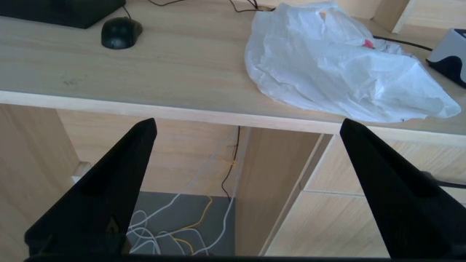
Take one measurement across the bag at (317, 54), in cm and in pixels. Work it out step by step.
True size ≈ 26.1 cm
Edge pixels: (248, 40), (434, 79)
Size in the image = √((434 - 248)² + (79 - 40)²) = 190 px
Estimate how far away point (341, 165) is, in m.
0.361
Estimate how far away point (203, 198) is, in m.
1.203
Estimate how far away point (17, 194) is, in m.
0.745
